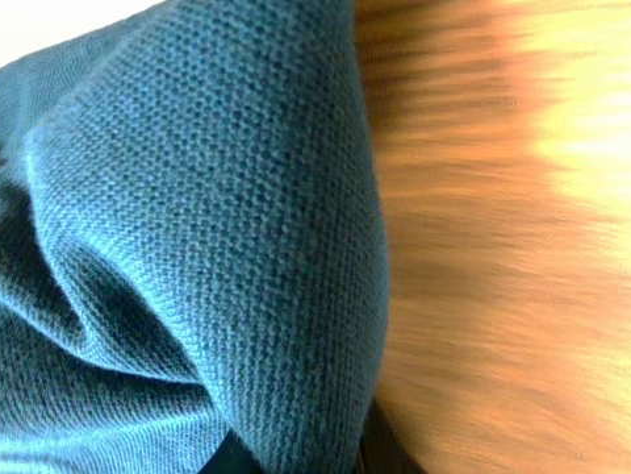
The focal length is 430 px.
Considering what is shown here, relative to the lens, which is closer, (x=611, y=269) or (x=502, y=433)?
(x=611, y=269)

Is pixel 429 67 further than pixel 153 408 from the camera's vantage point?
No

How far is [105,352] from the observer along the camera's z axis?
8.1 centimetres

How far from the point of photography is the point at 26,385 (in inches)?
3.75

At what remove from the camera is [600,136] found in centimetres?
6.0

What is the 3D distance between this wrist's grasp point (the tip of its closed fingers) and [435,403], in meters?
0.03

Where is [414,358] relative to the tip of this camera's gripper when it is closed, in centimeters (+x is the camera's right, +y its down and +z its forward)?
(2.2, -0.7, 0.3)

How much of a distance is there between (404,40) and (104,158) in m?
0.05

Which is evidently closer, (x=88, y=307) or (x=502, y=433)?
(x=88, y=307)

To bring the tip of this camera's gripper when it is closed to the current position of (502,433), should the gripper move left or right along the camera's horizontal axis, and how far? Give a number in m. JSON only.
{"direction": "right", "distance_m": 0.043}

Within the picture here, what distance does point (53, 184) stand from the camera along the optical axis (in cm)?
7.2

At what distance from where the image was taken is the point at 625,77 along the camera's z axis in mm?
55

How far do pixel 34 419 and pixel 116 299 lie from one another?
0.146 ft

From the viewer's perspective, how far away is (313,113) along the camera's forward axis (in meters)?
0.06

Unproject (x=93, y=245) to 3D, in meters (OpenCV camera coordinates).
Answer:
(-0.038, 0.001, 0.073)

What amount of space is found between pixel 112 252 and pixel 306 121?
0.04 m

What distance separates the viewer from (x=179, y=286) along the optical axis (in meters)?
0.07

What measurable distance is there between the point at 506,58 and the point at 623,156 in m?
0.02

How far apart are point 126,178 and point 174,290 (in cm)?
1.9

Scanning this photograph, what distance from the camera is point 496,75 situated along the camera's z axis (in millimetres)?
62

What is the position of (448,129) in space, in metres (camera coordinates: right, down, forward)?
(0.021, -0.017, 0.068)

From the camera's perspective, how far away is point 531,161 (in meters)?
0.07

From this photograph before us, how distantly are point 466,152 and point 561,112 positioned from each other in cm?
1.4

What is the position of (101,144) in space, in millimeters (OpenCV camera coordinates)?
(-34, -15, 68)
